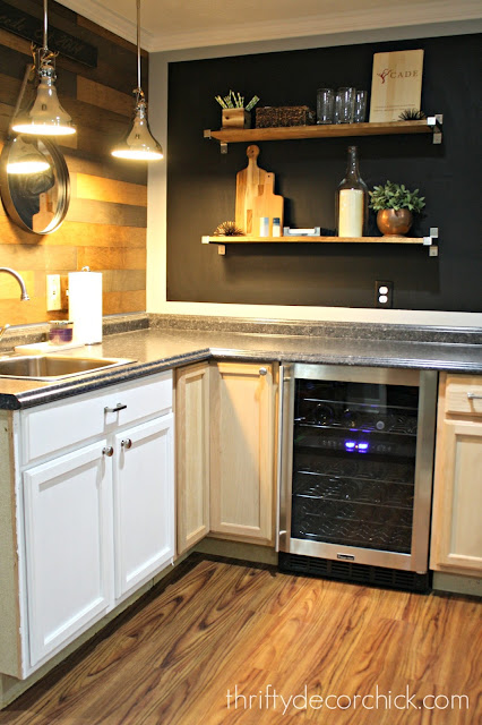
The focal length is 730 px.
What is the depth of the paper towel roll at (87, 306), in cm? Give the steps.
Edge pixels: (84, 269), (84, 345)
Real size ≈ 30.3 cm
Apparent size = 345 − 269 = 76 px
Depth = focal length × real size ÷ apparent size = 730 × 30.3 ÷ 76 = 291.0 cm
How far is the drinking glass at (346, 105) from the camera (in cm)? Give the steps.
Edge pixels: (346, 87), (345, 123)
Real size ≈ 15.5 cm
Apparent size = √((346 − 345)² + (123 − 87)²) = 36 px
Depth = focal length × real size ÷ apparent size = 730 × 15.5 ÷ 36 = 314.3 cm
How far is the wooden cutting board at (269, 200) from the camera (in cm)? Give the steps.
Edge pixels: (273, 173), (269, 237)
Real size ≈ 30.0 cm
Apparent size = √((273 − 269)² + (237 − 173)²) = 64 px
Depth = focal length × real size ÷ apparent size = 730 × 30.0 ÷ 64 = 342.2 cm
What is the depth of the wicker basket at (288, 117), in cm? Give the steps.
Edge pixels: (254, 117), (314, 115)
Real size ≈ 26.9 cm
Apparent size = √((314 − 254)² + (117 − 115)²) = 60 px
Depth = focal length × real size ÷ apparent size = 730 × 26.9 ÷ 60 = 327.3 cm
